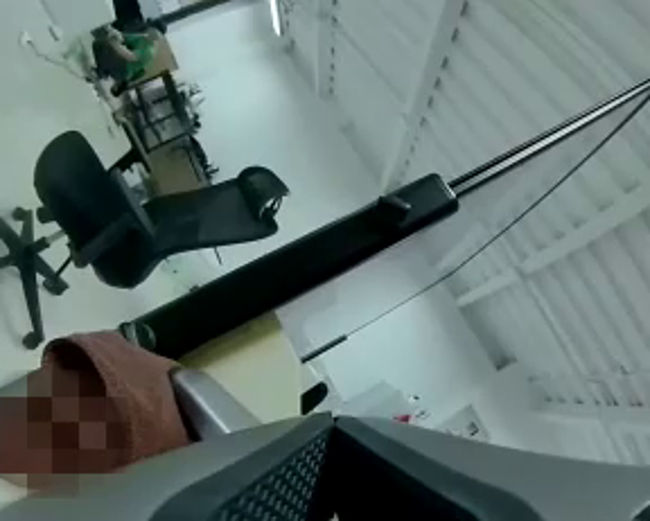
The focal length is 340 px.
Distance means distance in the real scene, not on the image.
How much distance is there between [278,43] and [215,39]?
0.996m

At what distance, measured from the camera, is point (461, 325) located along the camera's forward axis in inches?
146.14

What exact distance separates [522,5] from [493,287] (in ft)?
7.766

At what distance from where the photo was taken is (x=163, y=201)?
4.235 ft

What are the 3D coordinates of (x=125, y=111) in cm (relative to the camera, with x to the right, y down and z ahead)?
(-266.8, -194.9, 395.0)

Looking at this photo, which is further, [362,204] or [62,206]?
[362,204]

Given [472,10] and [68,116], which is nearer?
[472,10]

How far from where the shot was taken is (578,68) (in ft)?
4.606

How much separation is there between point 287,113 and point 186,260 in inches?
99.38

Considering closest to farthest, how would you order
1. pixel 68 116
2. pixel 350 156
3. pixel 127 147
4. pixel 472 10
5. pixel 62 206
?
pixel 62 206
pixel 472 10
pixel 68 116
pixel 127 147
pixel 350 156

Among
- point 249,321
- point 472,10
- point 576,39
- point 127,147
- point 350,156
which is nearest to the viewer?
point 249,321

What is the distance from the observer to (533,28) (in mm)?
1509

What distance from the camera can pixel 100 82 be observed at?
329.3cm

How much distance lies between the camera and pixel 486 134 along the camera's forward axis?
235.7 centimetres

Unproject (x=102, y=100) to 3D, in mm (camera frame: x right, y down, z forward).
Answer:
(-2494, -1756, 3211)

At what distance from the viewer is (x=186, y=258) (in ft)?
10.740

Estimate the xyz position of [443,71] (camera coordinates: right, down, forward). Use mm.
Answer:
(942, -1514, 2408)

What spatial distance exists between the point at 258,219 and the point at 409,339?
9.437ft

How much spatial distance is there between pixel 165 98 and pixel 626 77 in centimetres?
485.4

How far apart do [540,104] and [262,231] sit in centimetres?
186.5

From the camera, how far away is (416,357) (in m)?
3.586

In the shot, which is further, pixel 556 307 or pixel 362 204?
pixel 362 204

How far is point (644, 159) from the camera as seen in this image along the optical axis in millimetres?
1312
